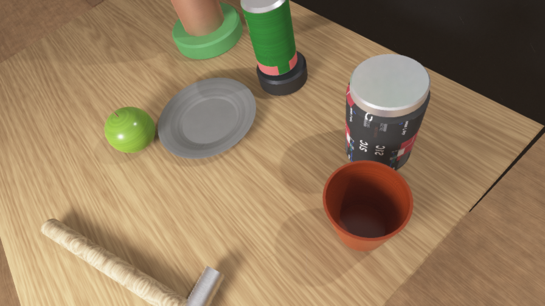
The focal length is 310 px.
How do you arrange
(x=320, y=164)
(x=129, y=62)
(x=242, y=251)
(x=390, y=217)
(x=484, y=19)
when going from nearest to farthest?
(x=390, y=217), (x=242, y=251), (x=320, y=164), (x=484, y=19), (x=129, y=62)

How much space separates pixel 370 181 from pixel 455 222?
4.65 inches

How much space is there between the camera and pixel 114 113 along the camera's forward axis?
1.547 ft

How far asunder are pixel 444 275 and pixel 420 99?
799mm

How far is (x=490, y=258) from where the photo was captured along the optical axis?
35.79 inches

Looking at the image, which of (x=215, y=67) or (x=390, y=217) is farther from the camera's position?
(x=215, y=67)

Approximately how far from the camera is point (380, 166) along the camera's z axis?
1.107ft

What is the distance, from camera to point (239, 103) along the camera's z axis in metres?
0.531

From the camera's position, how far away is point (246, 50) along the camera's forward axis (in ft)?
2.014

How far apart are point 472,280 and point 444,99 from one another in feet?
2.235

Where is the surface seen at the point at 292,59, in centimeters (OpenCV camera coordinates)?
(3.2, -14.9, 49.7)

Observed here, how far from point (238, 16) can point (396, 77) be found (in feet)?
1.314

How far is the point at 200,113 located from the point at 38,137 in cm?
32.3

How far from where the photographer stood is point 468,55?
642 millimetres

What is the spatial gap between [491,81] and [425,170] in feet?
1.217

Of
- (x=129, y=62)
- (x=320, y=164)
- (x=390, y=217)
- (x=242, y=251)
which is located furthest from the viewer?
(x=129, y=62)

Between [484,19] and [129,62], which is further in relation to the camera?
[129,62]

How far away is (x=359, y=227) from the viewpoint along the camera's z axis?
1.285 feet

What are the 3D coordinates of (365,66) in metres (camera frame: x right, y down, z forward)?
(0.104, -0.097, 0.351)

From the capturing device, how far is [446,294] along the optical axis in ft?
2.895

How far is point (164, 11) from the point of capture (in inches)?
29.19

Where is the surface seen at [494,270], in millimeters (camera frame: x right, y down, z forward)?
(629, 334, 892)

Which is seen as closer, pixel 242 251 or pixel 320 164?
pixel 242 251
